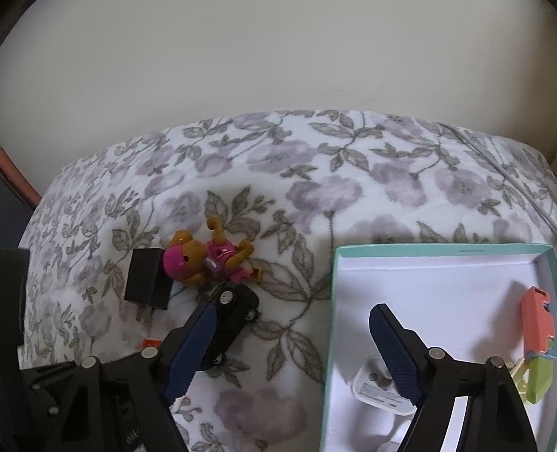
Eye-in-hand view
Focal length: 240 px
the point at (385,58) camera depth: 0.232 metres.
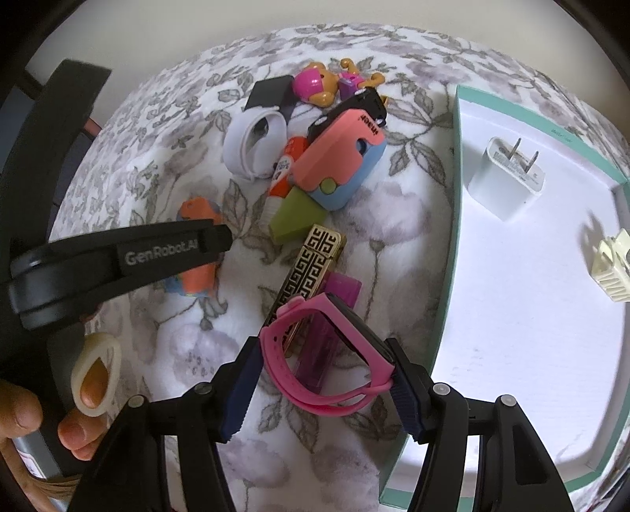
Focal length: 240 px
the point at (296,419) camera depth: 0.136 metres.
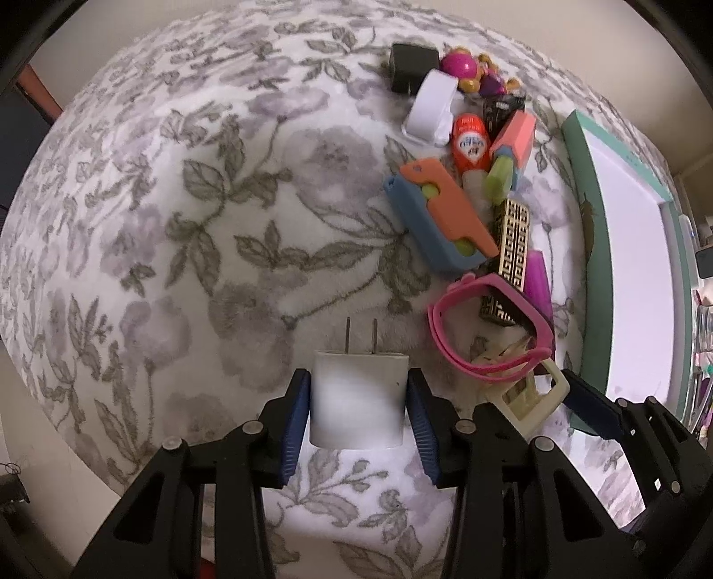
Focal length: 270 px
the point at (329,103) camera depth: 0.171 metres.
